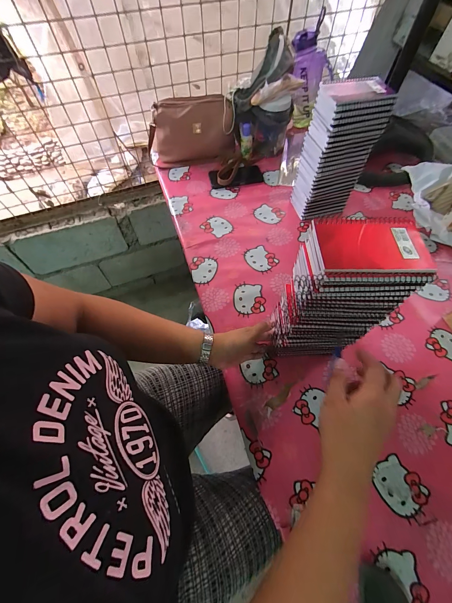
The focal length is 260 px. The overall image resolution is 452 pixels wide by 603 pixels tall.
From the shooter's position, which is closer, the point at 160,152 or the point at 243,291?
the point at 243,291

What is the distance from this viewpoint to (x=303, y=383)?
0.51m

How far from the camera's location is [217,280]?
24.73 inches

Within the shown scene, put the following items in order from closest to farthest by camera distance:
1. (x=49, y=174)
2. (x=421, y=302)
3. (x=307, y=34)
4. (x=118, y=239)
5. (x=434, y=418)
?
(x=434, y=418)
(x=421, y=302)
(x=307, y=34)
(x=49, y=174)
(x=118, y=239)

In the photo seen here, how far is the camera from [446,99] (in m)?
1.22

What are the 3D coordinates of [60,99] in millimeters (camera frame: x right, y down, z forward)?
(-475, -578, 738)

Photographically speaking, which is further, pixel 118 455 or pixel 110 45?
pixel 110 45

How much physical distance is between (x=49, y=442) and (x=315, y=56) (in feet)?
3.79

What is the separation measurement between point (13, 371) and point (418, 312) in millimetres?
710

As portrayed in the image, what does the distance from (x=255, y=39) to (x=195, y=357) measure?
976 mm

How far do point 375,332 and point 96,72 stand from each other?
1.00 meters

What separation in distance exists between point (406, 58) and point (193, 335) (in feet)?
3.16

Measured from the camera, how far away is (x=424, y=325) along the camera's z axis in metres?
0.56

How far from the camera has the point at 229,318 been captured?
58.2cm

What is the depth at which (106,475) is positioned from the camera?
217mm

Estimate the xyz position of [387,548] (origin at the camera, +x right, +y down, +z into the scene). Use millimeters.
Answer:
(242, 369, 386)

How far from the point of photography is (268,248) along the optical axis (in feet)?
2.23

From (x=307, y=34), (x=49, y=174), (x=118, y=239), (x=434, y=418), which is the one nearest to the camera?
(x=434, y=418)

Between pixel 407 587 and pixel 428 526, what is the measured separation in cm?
8.8

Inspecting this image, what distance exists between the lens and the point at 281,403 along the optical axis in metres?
0.48

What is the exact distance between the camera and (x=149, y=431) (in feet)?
0.90

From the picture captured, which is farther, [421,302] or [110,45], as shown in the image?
[110,45]

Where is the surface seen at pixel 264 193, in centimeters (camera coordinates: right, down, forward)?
(11.6, -32.7, 78.4)
